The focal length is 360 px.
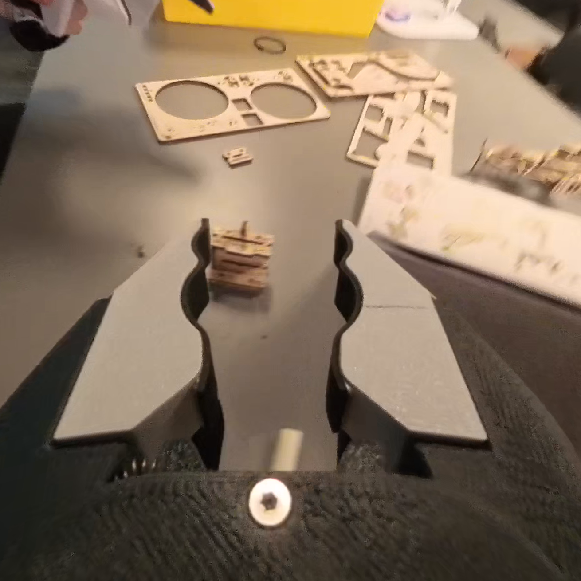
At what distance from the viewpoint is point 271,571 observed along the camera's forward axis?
0.048m

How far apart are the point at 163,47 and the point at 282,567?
454 mm

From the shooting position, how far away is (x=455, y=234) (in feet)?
0.862

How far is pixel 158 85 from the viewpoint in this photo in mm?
312

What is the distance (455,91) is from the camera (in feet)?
1.340

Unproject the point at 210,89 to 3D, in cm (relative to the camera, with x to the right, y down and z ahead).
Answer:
(-8.0, -20.0, 33.0)

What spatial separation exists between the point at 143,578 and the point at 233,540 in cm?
1.1

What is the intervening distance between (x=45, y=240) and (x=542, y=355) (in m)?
0.315

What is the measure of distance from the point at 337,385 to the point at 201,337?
1.25 inches

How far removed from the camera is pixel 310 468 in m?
0.178

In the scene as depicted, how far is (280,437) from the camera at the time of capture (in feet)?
0.584

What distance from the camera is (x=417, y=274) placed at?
0.249m

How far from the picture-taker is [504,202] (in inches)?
11.13

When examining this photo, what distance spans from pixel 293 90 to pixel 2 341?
0.329m

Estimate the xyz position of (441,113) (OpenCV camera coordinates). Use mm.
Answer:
(163, -194, 376)

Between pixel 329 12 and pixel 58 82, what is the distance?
32.7 centimetres

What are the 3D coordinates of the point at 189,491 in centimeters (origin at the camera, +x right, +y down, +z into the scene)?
(-1.5, 2.8, 5.4)

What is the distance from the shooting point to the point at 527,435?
67mm
